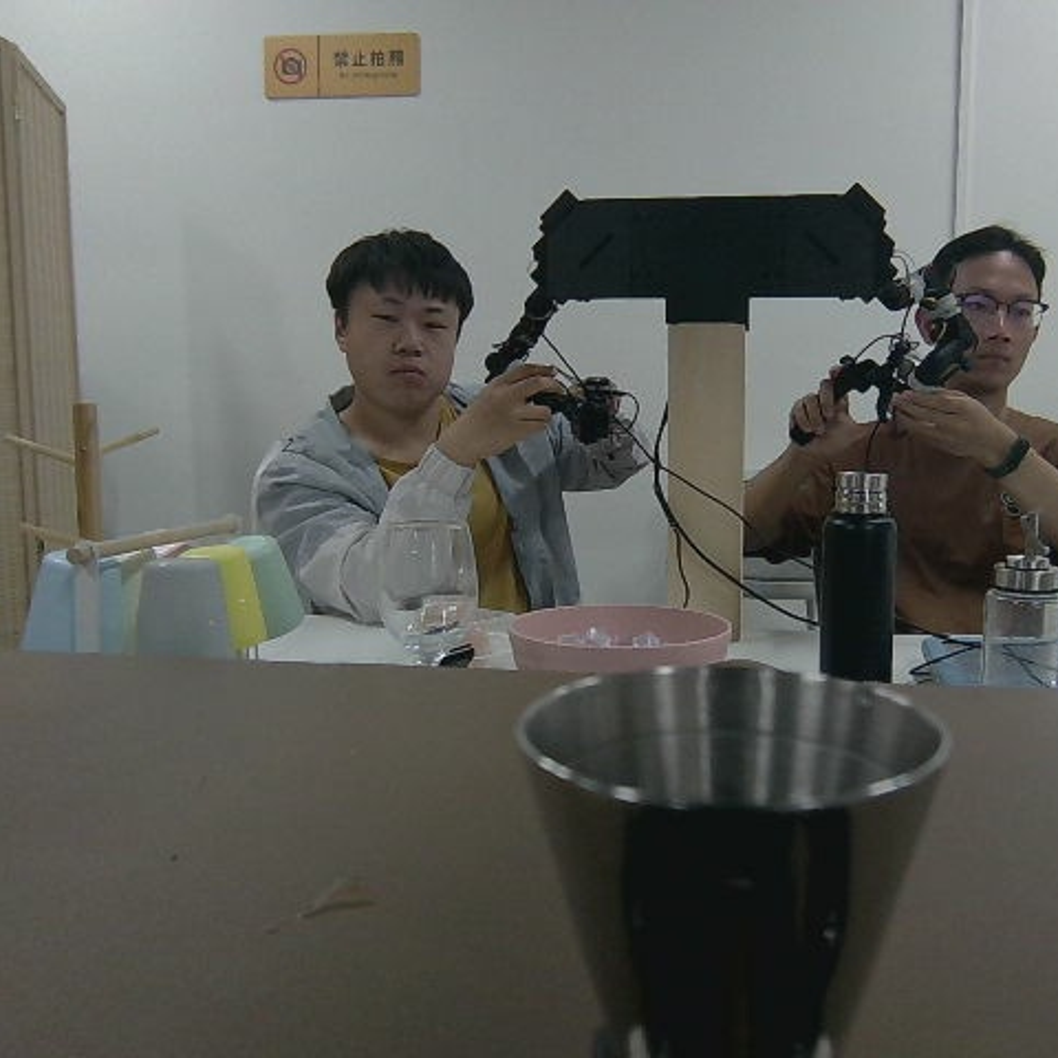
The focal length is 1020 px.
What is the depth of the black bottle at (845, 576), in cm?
96.6
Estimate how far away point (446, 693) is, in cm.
64.3
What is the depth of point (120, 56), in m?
2.50
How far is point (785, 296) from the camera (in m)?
1.23
